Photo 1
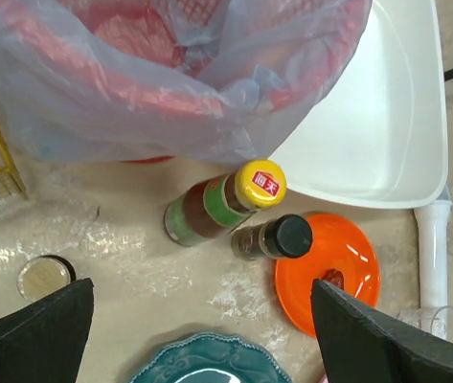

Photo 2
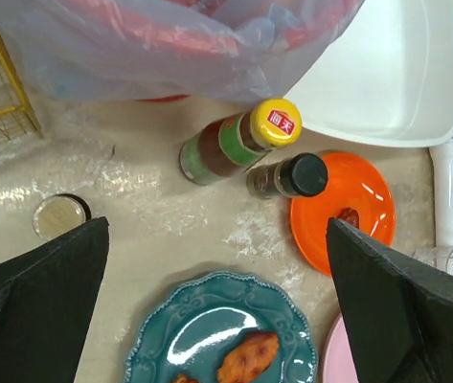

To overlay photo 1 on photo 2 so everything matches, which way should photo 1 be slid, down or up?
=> up
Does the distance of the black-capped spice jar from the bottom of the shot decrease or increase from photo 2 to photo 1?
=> decrease
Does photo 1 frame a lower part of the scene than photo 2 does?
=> no
